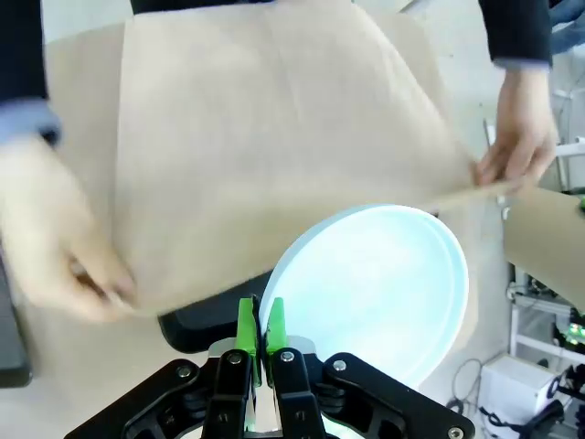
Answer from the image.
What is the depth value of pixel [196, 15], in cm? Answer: Pixel [196, 15] sits about 37.2 cm away.
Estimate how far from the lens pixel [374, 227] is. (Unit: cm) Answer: 15.8 cm, roughly.
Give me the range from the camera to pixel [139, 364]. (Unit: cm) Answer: About 36.6 cm.
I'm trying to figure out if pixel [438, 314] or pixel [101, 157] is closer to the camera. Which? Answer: That would be pixel [438, 314].
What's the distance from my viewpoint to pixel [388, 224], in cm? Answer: About 15.8 cm from the camera.
